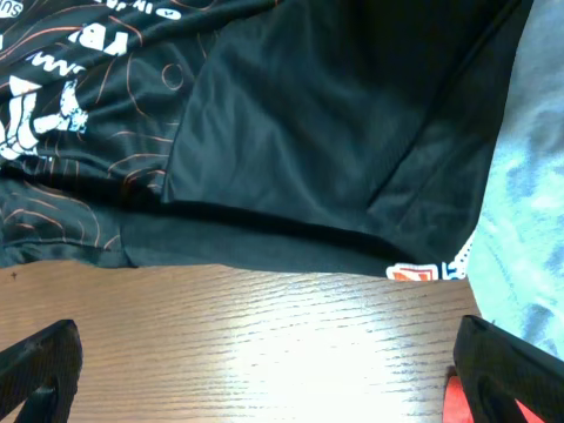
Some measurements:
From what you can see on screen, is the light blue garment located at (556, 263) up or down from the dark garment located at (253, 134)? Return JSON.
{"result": "down"}
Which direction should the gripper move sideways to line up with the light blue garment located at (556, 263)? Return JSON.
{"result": "right"}
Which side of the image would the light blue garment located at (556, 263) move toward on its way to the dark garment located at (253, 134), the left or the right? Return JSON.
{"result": "left"}
